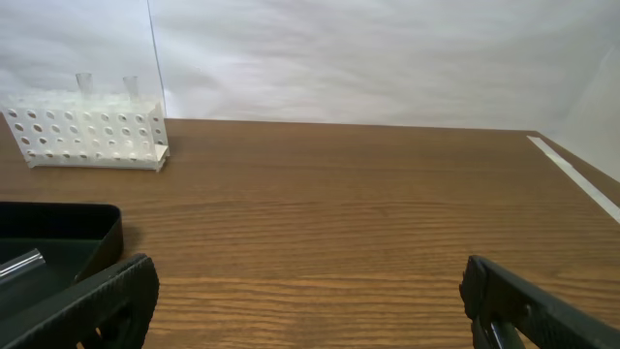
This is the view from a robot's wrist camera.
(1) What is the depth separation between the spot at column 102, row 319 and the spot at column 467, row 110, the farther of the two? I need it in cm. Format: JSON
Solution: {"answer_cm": 57.1}
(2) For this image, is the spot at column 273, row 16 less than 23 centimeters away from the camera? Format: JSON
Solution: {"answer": false}
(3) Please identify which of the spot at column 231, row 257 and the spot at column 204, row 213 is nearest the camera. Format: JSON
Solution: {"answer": "spot at column 231, row 257"}
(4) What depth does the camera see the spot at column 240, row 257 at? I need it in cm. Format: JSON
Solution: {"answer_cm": 32.7}
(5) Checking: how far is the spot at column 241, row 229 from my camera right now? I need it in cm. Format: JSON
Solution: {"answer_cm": 36.3}
